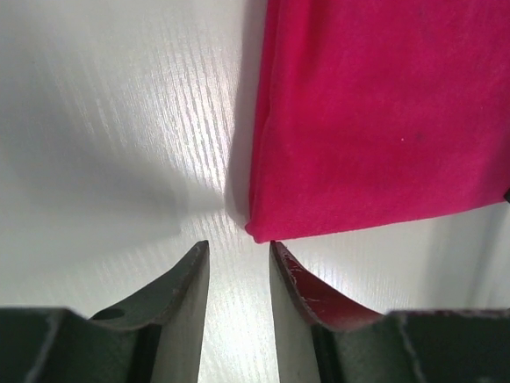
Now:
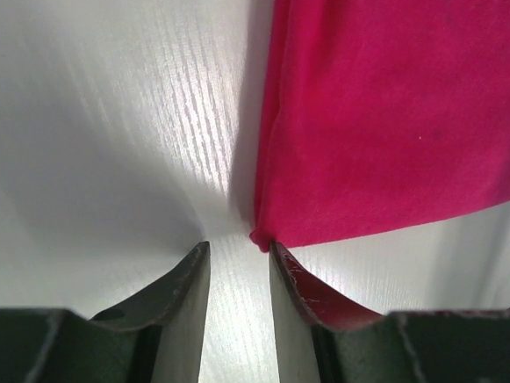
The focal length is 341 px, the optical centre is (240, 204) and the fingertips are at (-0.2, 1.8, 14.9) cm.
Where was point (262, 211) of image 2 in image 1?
[255, 204]
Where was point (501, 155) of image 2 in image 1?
[481, 158]
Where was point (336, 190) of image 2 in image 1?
[323, 185]
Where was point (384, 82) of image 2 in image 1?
[366, 88]
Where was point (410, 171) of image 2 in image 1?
[393, 170]
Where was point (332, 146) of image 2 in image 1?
[320, 146]
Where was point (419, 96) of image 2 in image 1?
[400, 101]
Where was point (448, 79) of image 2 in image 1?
[428, 86]
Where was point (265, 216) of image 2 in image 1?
[258, 209]
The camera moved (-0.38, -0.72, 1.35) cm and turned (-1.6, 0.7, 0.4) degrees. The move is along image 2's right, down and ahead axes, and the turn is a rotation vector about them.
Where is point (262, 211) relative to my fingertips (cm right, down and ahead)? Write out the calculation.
Match in image 1: (255, 204)
Lens distortion: small
With the camera's turn undone = (255, 204) rotated by (1.6, -0.7, -0.4) degrees = (251, 194)
Parallax in y = 194 − 211 = -17 px
Pixels from centre = 194 − 204 = -10 px
Depth = (focal length × move down − pixels from centre × move ahead) ÷ parallax = (341 × (-0.72) − (-10) × 1.35) ÷ (-17) = (-245.52 − (-13.5)) ÷ (-17) = -232.02 ÷ (-17) = 13.6 cm
Right of the camera = (x − centre x) × depth ÷ focal length = (262 − 240) × 13.6 ÷ 341 = 0.9 cm
Down from the camera = (y − centre y) × depth ÷ focal length = (211 − 204) × 13.6 ÷ 341 = 0.3 cm
From the fingertips = (right, down, depth) − fingertips = (0.9, 0.3, 13.6) − (-0.2, 1.8, 14.9) = (1.1, -1.5, -1.3) cm
If I closed now, would that point be between the fingertips? no
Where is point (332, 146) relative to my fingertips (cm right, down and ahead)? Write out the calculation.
Match in image 1: (320, 146)
Lens distortion: small
With the camera's turn undone = (320, 146) rotated by (1.6, -0.7, -0.4) degrees = (316, 136)
Parallax in x = 316 − 332 = -16 px
Pixels from centre = 316 − 240 = 76 px
Depth = (focal length × move right − pixels from centre × move ahead) ÷ parallax = (341 × (-0.38) − 76 × 1.35) ÷ (-16) = (-129.58 − 102.6) ÷ (-16) = -232.18 ÷ (-16) = 14.5 cm
Right of the camera = (x − centre x) × depth ÷ focal length = (332 − 240) × 14.5 ÷ 341 = 3.9 cm
Down from the camera = (y − centre y) × depth ÷ focal length = (146 − 204) × 14.5 ÷ 341 = -2.5 cm
From the fingertips = (right, down, depth) − fingertips = (3.9, -2.5, 14.5) − (-0.2, 1.8, 14.9) = (4.1, -4.3, -0.4) cm
If I closed now, would that point be between the fingertips? no
